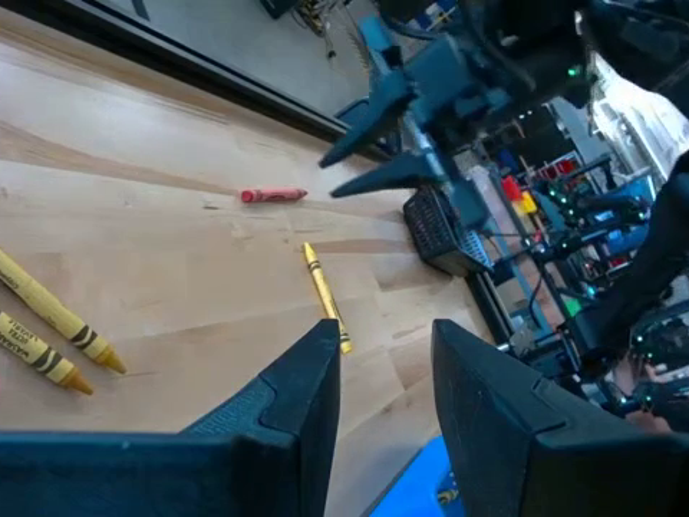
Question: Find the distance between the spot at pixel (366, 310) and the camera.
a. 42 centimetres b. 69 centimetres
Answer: a

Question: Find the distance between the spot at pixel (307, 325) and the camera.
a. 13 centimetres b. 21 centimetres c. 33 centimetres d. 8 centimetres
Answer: c

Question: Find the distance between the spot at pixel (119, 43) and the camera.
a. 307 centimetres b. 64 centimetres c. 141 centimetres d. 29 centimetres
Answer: d

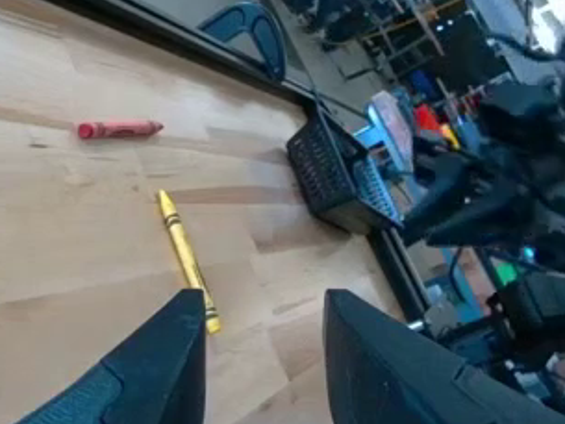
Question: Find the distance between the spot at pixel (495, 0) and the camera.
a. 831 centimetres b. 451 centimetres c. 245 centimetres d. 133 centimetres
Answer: b

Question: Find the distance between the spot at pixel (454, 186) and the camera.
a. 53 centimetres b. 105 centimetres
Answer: a

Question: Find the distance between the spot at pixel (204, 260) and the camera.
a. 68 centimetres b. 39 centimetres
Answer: b

